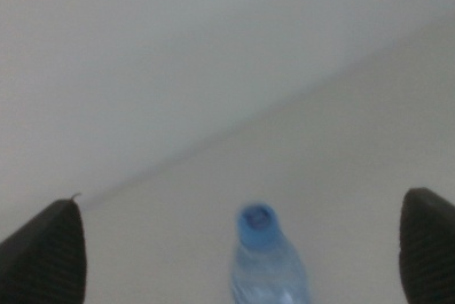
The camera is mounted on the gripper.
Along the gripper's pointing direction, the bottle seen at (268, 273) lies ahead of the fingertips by 216 mm.
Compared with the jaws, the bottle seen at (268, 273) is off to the right.
